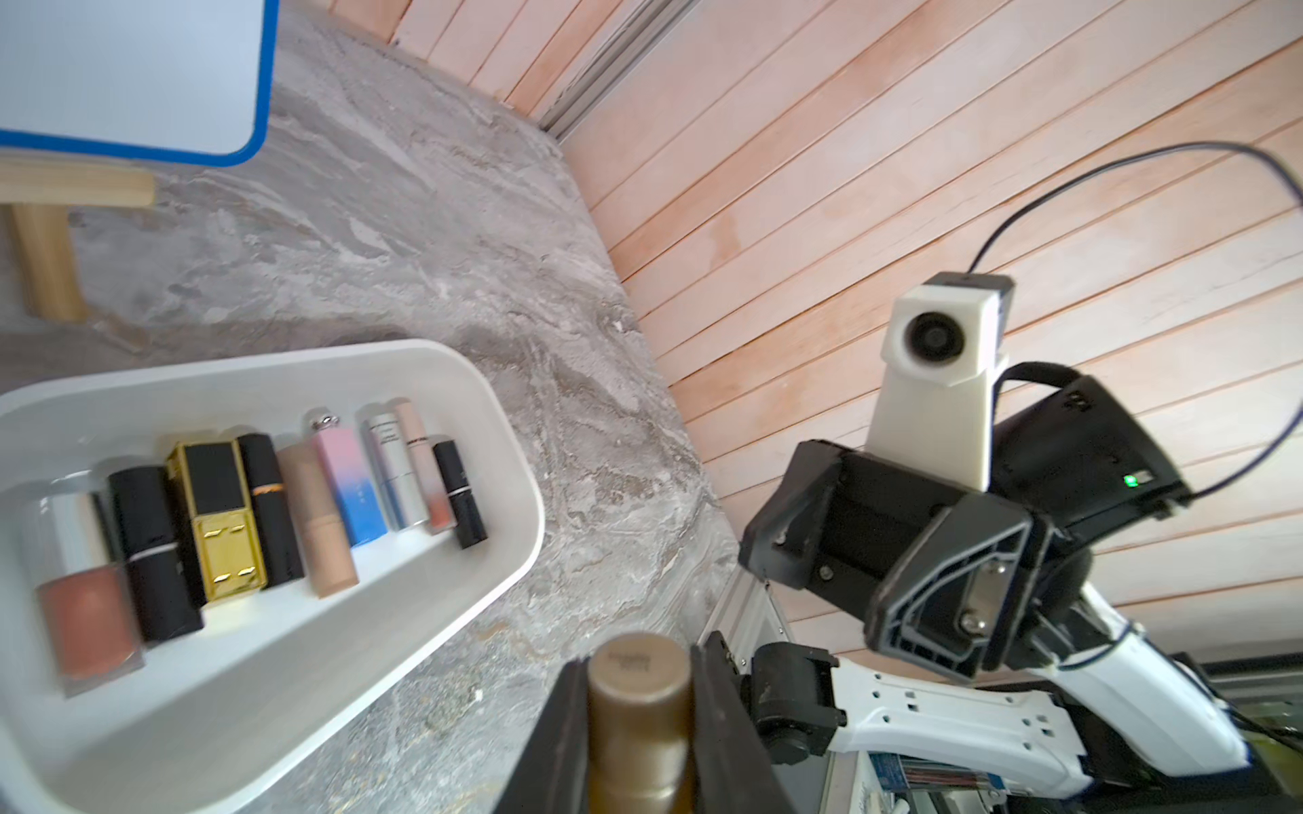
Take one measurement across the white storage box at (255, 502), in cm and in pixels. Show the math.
Real span ≈ 16.8 cm
Edges: (240, 358), (285, 771)
Span in pixels = √((285 - 240)² + (771 - 358)²) = 415 px
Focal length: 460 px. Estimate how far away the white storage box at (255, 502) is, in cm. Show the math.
Distance = focal length × real span / span in pixels = 460 × 16.8 / 415 = 18.6 cm
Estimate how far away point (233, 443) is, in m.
0.23
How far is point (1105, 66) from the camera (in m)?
0.48
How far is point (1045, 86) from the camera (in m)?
0.50
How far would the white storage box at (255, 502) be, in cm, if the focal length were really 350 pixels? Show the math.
Distance = focal length × real span / span in pixels = 350 × 16.8 / 415 = 14.2 cm
